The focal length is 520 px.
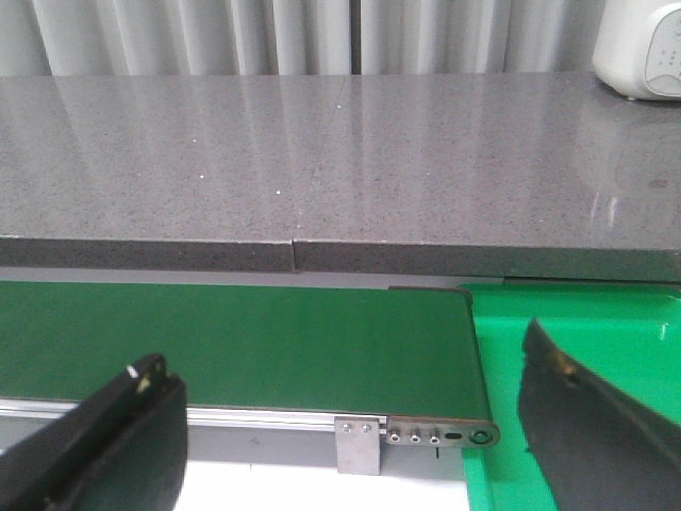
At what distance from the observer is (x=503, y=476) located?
0.422 metres

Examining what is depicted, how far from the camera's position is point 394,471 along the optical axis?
431 millimetres

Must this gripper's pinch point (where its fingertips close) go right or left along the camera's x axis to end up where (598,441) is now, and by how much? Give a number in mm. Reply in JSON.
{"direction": "right", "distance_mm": 39}

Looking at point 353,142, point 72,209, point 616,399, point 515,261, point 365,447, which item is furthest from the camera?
point 353,142

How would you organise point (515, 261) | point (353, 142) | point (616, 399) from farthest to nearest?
point (353, 142) → point (515, 261) → point (616, 399)

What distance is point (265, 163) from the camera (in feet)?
2.368

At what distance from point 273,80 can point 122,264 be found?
0.618 metres

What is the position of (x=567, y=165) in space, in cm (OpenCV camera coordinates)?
(29.8, -10.0, 68.1)

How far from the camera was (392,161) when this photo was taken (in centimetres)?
71.4

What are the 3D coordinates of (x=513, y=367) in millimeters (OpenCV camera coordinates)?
(174, 123, 520)

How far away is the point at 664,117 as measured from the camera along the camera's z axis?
2.669ft

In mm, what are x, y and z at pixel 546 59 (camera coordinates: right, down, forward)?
(420, -369, 1059)

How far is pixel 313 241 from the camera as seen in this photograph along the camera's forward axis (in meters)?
0.550

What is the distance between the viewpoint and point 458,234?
549 millimetres

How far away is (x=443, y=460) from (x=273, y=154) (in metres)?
0.469

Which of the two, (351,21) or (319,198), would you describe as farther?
(351,21)

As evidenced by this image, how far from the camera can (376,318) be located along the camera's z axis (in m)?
0.480

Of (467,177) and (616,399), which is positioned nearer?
(616,399)

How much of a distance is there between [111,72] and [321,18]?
0.490 metres

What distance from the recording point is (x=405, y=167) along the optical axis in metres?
0.696

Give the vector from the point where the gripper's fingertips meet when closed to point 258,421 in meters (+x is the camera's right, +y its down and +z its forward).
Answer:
(-0.063, 0.104, 0.285)

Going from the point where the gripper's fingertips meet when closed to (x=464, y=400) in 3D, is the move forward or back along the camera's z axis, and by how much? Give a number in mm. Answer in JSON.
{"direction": "forward", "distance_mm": 284}

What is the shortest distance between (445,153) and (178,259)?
386mm

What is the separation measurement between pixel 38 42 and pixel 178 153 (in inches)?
26.22

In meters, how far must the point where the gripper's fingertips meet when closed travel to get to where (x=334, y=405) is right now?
0.300

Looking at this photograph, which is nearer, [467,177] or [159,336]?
[159,336]

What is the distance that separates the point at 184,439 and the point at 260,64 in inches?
43.63
